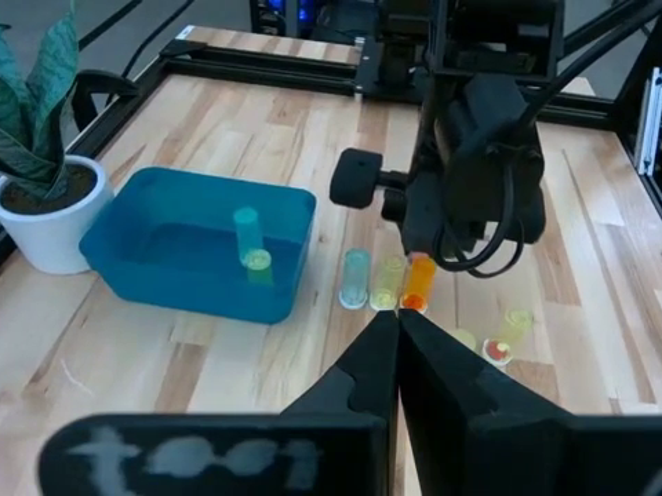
Question: hey, quick one: if someone slid the green plant near [0, 132] over to the teal-blue basket near [159, 241], would it be getting closer to the camera or farther from it?
Answer: farther

Question: To get the teal-blue basket near [159, 241] to the horizontal middle of the wrist-camera image, which way does it need to be moved sideways?
Answer: right

Question: Determine whether the gripper lies to the right or left of the green plant near [0, 132] in image coordinates.
Answer: right

Question: Which vertical direction in the frame gets the green plant near [0, 132] over to the teal-blue basket near [159, 241]?
Answer: down

